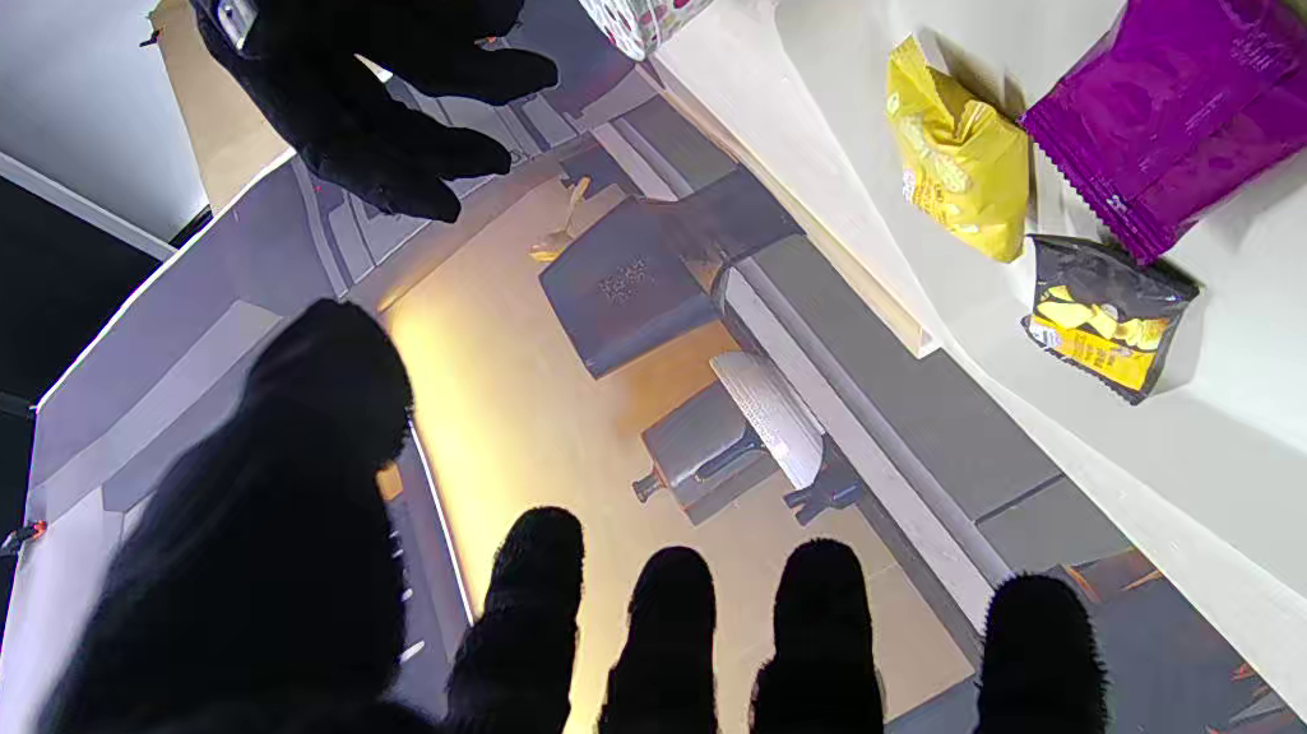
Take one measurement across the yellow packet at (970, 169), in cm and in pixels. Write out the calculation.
Real size ≈ 7.4 cm
Opposite edges: (885, 96), (1028, 219)
Size in the image = sqrt((1028 - 885)^2 + (219 - 96)^2) = 189 px
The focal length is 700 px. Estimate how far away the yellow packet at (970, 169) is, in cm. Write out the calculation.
Depth = focal length * real size / size in the image = 700 * 7.4 / 189 = 27.4 cm
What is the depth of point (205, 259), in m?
1.083
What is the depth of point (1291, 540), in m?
0.228
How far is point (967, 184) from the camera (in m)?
0.258
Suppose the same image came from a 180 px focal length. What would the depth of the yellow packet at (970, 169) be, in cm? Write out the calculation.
Depth = focal length * real size / size in the image = 180 * 7.4 / 189 = 7.0 cm
